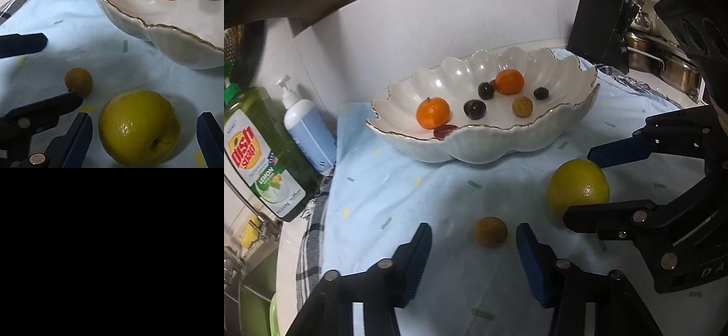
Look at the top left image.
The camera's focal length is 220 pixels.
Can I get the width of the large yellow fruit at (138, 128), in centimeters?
About 4.5 centimeters across.
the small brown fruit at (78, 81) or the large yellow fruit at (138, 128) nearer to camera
The large yellow fruit is closest.
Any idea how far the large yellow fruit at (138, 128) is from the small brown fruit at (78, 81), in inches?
3.0 inches
